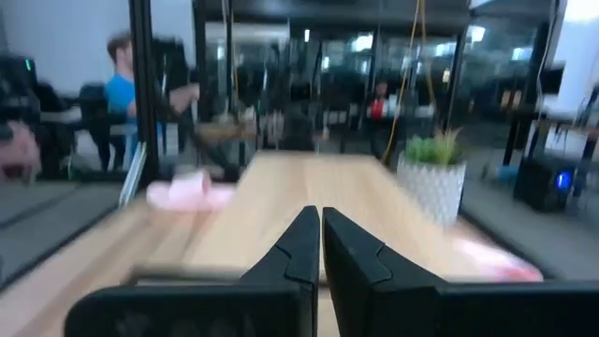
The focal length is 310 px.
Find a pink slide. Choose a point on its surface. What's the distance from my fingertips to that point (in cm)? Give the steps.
Where the fingertips would meet: at (327, 217), depth ≈ 10.9 cm
Pink slide: at (190, 195), depth ≈ 62.1 cm
Ahead = object depth − fingertip depth = 62.1 − 10.9 = 51.2 cm
Right of the fingertips ≈ -22.9 cm
Down from the fingertips ≈ 4.1 cm
Total distance = √(ahead² + right² + down²) = √(51.2² + (-22.9)² + 4.1²) = 56.2 cm
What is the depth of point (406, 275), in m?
0.062
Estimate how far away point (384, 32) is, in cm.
435.0
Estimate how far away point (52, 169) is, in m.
0.754
